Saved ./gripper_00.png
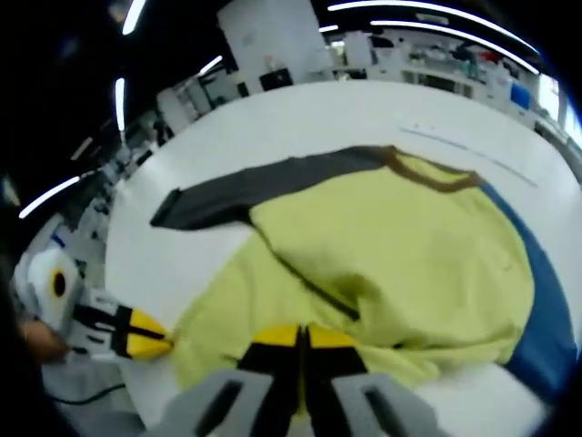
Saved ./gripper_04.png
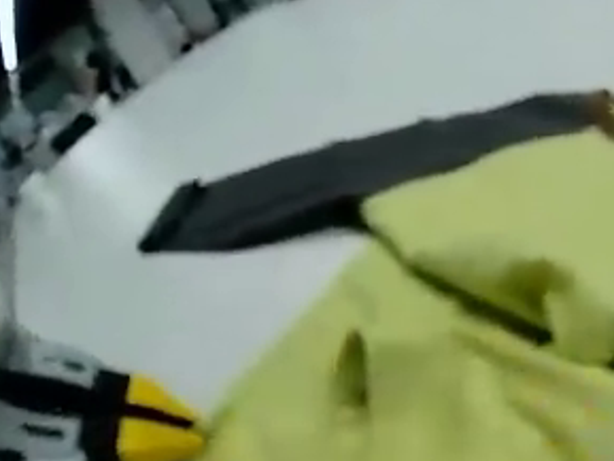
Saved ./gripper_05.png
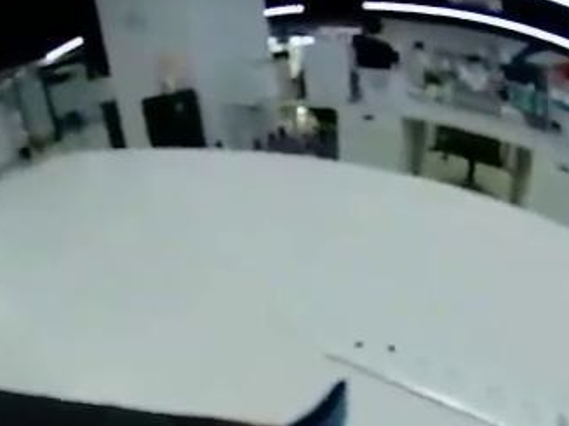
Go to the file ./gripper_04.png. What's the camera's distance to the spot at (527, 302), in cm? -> That's 16.3 centimeters.
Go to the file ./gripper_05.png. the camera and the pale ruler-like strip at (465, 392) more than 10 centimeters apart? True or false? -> True.
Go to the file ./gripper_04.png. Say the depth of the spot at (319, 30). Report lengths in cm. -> Close to 78.2 centimeters.
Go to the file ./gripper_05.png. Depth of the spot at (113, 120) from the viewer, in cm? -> Close to 298.4 centimeters.
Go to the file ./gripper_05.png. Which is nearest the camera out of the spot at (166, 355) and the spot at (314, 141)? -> Going with the spot at (166, 355).
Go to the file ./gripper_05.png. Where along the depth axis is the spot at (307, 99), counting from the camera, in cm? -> Roughly 231.3 centimeters from the viewpoint.
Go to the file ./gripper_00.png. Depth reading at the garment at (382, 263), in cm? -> Looks like 12.1 centimeters.
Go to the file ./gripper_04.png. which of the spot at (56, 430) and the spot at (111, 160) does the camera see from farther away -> The spot at (111, 160) is further away.
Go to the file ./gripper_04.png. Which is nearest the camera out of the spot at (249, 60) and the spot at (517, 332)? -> The spot at (517, 332), it seems.
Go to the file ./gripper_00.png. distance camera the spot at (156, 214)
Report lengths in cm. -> Close to 29.5 centimeters.
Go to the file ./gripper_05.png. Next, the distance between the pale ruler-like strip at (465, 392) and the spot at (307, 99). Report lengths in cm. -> My estimate is 221.6 centimeters.
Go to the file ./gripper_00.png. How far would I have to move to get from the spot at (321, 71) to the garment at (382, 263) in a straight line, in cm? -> roughly 279.9 centimeters
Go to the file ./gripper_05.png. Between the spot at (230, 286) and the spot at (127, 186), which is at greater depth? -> The spot at (127, 186).
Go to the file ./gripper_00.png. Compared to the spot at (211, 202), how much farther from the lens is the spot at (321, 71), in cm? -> by 158.6 centimeters
